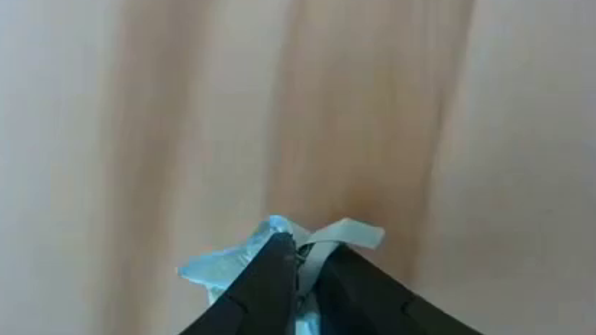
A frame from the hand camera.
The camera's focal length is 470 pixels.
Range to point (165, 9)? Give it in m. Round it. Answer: 0.12
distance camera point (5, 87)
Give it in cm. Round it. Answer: 13
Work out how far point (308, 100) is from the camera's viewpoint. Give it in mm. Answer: 118
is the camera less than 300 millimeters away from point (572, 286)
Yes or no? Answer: yes
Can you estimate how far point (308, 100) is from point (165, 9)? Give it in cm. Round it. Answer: 4
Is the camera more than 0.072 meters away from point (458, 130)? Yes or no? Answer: yes
